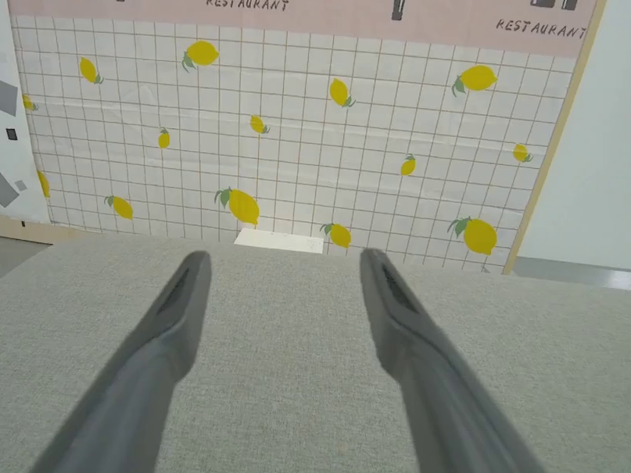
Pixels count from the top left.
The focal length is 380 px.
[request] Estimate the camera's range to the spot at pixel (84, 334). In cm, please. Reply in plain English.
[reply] Along the camera's viewing axis, the spot at pixel (84, 334) is 29.3 centimetres out.
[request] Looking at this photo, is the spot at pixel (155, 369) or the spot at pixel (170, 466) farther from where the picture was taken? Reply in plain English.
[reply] Between the spot at pixel (155, 369) and the spot at pixel (170, 466), the one lying at greater depth is the spot at pixel (170, 466).
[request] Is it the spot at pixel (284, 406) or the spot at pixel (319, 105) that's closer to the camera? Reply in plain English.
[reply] From the camera's viewpoint, the closer of the spot at pixel (284, 406) and the spot at pixel (319, 105) is the spot at pixel (284, 406).
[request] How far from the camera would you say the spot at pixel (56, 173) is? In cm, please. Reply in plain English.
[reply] The scene depth at the spot at pixel (56, 173) is 93.9 centimetres.
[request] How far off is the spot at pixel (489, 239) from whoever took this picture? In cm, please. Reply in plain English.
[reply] Measured from the camera, the spot at pixel (489, 239) is 96.5 centimetres away.
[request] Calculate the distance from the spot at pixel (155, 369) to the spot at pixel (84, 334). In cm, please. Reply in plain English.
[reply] The Euclidean distance from the spot at pixel (155, 369) to the spot at pixel (84, 334) measures 28.1 centimetres.
